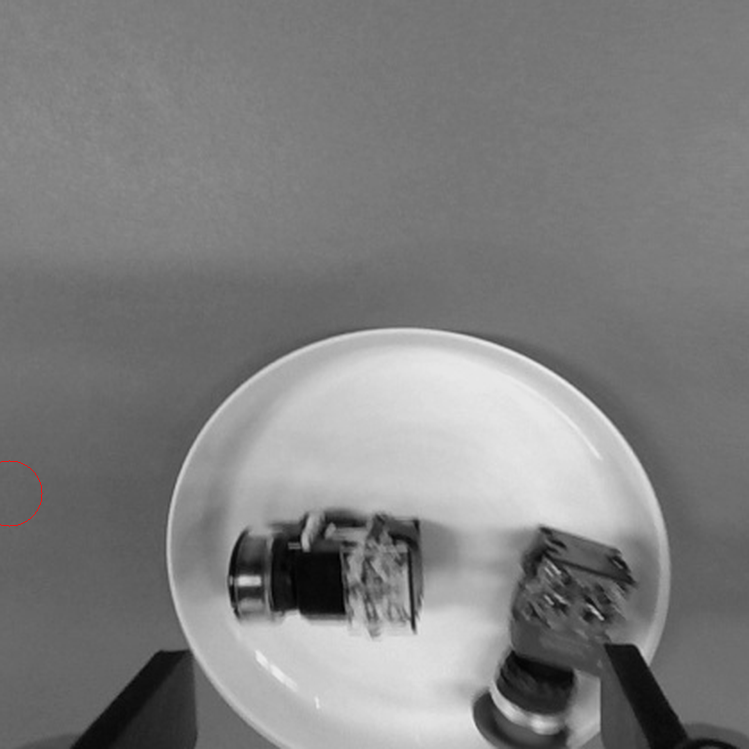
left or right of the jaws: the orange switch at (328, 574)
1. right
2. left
2.

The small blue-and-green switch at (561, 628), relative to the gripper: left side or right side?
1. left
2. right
2.

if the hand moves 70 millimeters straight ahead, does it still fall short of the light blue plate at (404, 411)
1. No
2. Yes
2.

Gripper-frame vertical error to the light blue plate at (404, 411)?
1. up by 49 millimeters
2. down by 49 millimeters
1.

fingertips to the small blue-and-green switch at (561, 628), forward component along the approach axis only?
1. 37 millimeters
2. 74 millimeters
2.

